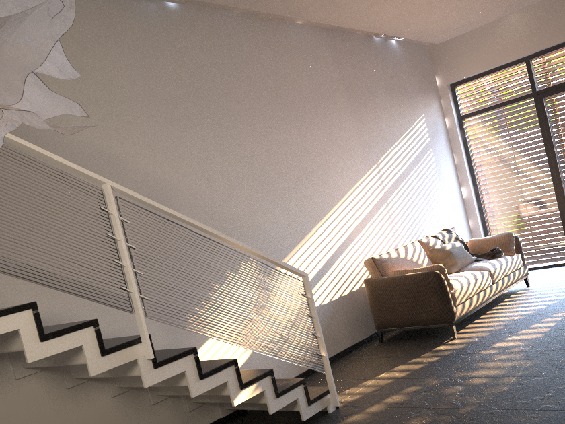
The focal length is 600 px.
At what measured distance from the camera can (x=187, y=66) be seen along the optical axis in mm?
5246

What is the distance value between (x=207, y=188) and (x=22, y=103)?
159 inches

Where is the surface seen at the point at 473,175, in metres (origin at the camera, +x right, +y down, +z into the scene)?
(2.84, -0.53, 8.86)

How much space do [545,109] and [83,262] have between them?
7.00m

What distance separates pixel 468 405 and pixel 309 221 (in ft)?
8.84

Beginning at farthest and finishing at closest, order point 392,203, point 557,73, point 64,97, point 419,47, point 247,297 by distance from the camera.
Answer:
1. point 419,47
2. point 557,73
3. point 392,203
4. point 247,297
5. point 64,97

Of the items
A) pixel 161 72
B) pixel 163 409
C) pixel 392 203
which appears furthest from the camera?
pixel 392 203

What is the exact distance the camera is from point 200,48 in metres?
5.40

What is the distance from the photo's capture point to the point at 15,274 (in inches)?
111

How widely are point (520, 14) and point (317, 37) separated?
3.13 meters

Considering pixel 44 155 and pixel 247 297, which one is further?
pixel 247 297

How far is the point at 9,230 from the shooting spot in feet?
9.31

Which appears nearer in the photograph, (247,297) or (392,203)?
(247,297)

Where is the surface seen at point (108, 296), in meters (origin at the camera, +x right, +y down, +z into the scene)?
(-0.92, 0.45, 3.15)

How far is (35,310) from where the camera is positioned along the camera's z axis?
288 centimetres

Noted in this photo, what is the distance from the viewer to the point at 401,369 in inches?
198

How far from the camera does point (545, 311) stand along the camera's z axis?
5833 millimetres

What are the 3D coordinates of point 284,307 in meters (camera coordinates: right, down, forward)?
(0.01, 0.67, 4.13)

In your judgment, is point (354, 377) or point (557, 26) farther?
point (557, 26)

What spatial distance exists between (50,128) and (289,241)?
4.76 meters

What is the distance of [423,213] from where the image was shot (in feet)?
25.9

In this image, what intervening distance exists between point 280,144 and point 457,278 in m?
2.31

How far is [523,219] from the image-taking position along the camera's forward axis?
8541 mm
